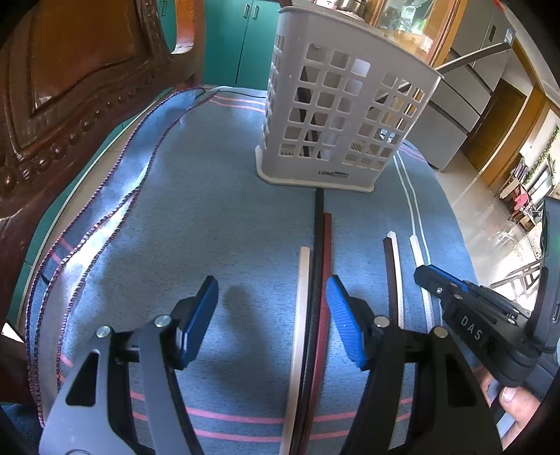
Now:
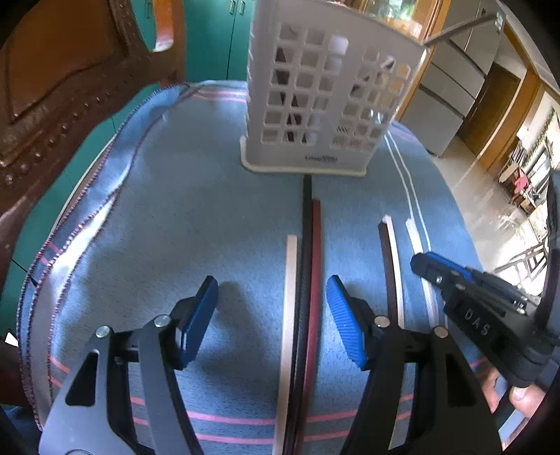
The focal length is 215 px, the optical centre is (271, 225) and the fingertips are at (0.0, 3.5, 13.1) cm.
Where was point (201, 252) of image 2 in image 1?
[218, 258]
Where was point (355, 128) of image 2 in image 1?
[368, 147]
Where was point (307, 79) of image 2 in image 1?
[328, 99]
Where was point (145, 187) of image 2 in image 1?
[162, 190]
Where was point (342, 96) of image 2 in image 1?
[359, 116]
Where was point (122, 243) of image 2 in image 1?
[139, 245]
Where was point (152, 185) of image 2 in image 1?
[169, 189]
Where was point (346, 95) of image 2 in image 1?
[363, 116]
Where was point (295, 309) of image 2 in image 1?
[307, 316]
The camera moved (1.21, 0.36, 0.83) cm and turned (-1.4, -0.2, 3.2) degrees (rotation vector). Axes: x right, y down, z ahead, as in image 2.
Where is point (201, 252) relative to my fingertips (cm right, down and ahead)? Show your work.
Same point in image 1: (218, 258)
Lens distortion: too large to triangulate
Estimated depth ≈ 13.6 cm
Right of the camera ≈ -4.6 cm
Down from the camera ≈ 1.8 cm
Offset = (right, down, depth) - fingertips = (-4.6, 1.8, 13.6) - (0.0, 3.5, 13.1) = (-4.6, -1.7, 0.5) cm
If I closed now, would that point be between the fingertips? maybe
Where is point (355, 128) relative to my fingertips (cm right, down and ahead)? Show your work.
Same point in image 1: (368, 147)
Lens distortion: too large to triangulate
Estimated depth ≈ 16.5 cm
Right of the camera ≈ 7.4 cm
Down from the camera ≈ -8.6 cm
Offset = (right, down, depth) - fingertips = (7.4, -8.6, 16.5) - (0.0, 3.5, 13.1) = (7.4, -12.1, 3.4) cm
If I closed now, would that point be between the fingertips? no
